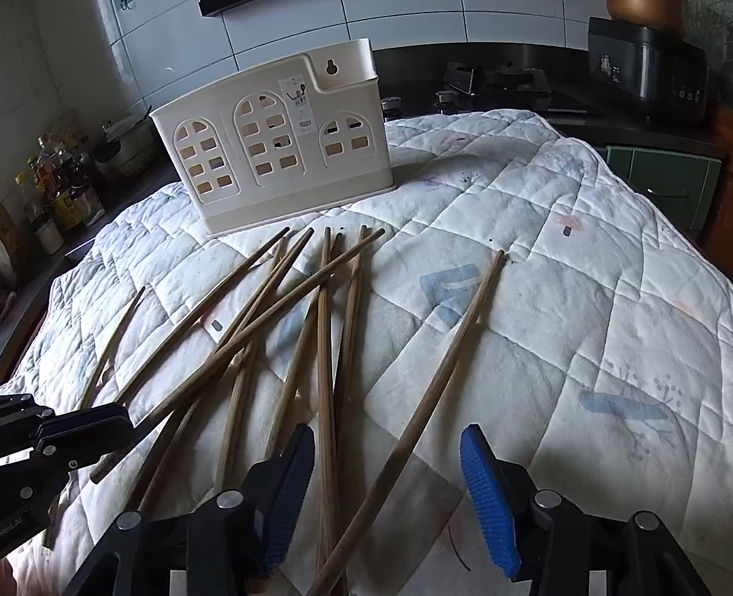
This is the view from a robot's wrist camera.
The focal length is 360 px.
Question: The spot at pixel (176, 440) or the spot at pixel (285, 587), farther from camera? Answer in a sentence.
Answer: I think the spot at pixel (176, 440).

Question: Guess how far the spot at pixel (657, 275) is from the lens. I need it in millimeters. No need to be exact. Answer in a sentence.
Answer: The spot at pixel (657, 275) sits about 183 mm away.

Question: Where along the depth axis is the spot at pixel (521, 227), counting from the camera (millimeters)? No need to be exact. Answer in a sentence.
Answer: Its depth is about 243 mm.

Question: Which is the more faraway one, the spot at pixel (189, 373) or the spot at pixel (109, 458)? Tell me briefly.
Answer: Looks like the spot at pixel (189, 373).

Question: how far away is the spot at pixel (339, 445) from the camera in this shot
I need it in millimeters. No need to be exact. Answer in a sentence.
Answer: The camera is 150 mm from the spot at pixel (339, 445).

